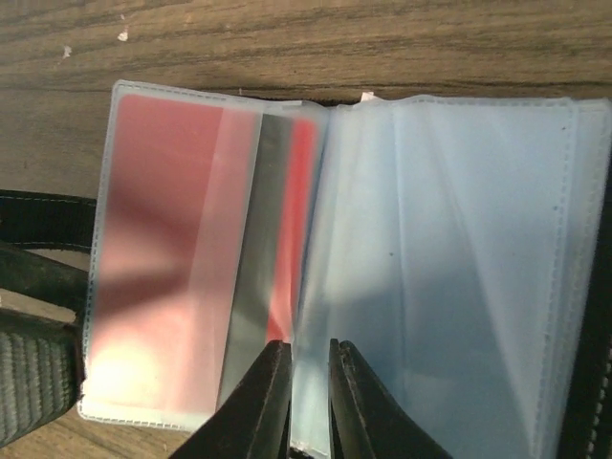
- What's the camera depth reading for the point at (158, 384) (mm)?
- Approx. 108 millimeters.
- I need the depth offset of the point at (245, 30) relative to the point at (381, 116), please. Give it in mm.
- Approx. 29 millimeters.
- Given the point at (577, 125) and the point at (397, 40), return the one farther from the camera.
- The point at (397, 40).
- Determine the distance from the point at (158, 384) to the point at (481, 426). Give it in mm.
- Approx. 86 millimeters.
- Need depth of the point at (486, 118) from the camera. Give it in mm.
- Approx. 85 millimeters.
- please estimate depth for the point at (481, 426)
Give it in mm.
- Approx. 82 millimeters.
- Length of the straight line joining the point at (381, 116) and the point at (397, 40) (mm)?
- Approx. 27 millimeters.
